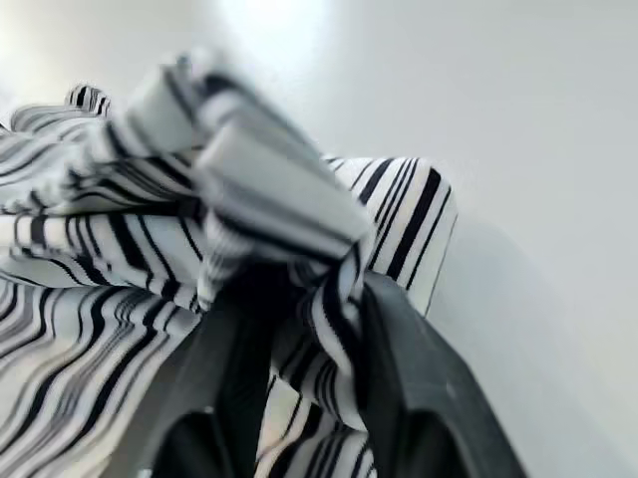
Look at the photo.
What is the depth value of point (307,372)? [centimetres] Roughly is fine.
8 cm
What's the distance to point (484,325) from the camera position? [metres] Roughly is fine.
0.10 m
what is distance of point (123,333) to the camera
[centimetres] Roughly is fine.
12 cm
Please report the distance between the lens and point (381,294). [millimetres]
69 mm
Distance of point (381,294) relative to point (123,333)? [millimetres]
110 mm
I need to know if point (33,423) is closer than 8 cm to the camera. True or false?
false
